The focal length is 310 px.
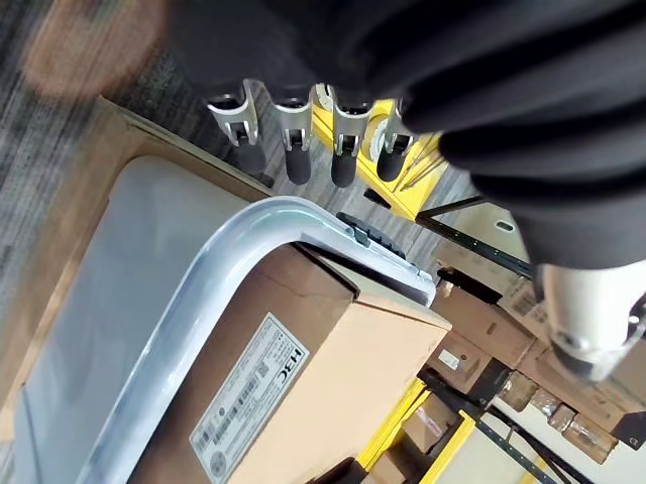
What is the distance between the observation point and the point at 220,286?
21.6cm

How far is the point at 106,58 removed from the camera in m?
0.463

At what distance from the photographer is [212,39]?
70 millimetres

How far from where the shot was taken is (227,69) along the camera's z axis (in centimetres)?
7.9

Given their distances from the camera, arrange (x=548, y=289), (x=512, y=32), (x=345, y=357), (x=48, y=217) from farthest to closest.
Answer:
(x=48, y=217) → (x=345, y=357) → (x=548, y=289) → (x=512, y=32)

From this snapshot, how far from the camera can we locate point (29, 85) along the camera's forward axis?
1.391 ft

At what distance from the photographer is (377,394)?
1.282 feet

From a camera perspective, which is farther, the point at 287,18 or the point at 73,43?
the point at 73,43

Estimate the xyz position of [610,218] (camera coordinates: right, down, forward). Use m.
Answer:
(0.049, -0.007, 0.056)

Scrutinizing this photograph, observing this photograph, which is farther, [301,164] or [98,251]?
[98,251]

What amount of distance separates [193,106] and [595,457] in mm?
2194

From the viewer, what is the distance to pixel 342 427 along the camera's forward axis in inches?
14.17

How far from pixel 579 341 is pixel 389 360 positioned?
0.291m

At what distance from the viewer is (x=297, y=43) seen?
65 mm

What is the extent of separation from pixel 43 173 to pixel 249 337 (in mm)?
482

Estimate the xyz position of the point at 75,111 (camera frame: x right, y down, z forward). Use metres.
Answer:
(-0.380, -0.221, 0.471)

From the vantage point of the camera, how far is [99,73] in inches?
18.34

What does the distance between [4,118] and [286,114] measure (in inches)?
21.20

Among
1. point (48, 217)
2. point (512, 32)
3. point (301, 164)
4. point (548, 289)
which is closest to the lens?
point (512, 32)

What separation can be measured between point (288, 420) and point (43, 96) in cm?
54.6

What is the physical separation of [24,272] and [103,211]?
25.3cm

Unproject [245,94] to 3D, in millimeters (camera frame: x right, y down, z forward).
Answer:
(-29, -56, 108)
